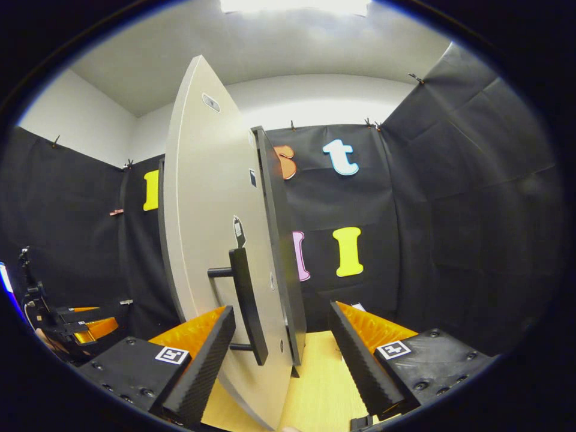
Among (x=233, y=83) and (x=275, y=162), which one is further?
(x=233, y=83)

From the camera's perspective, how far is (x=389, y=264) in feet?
2.967

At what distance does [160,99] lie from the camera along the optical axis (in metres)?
1.279

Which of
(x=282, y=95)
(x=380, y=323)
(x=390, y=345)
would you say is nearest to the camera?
(x=390, y=345)

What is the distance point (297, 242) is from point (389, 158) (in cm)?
76.0

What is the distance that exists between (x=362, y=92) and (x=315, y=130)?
2.438 ft

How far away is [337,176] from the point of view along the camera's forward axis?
3.225ft

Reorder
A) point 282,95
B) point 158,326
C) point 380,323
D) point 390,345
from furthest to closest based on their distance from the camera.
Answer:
point 282,95 → point 158,326 → point 380,323 → point 390,345

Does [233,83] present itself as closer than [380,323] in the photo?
No

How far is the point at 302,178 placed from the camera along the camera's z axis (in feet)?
3.236

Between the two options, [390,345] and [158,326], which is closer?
[390,345]

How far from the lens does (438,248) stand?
0.676m

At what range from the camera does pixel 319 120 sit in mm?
1123

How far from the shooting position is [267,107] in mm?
1201

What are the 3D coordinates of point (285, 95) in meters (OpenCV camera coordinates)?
(-0.001, -1.058, 1.219)

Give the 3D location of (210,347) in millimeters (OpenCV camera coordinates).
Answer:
(-42, 84, 78)

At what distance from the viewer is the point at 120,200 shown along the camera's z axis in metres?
0.931

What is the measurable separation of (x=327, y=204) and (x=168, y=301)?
108.2 cm

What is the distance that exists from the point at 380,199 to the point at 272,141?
2.312ft

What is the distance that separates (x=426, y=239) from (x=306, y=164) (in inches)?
29.95

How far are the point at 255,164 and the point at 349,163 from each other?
0.716 meters

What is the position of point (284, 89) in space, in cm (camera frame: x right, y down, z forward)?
(-1.4, -116.7, 124.1)

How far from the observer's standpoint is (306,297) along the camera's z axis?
902 millimetres
